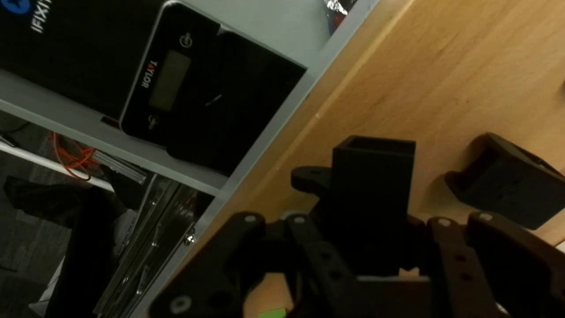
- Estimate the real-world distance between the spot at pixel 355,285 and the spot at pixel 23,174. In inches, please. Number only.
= 65.4
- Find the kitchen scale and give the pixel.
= 177,84
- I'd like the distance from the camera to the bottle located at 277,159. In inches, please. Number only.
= Not in frame
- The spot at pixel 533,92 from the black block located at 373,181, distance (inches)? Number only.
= 7.3
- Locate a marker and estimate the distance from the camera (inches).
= No marker in view
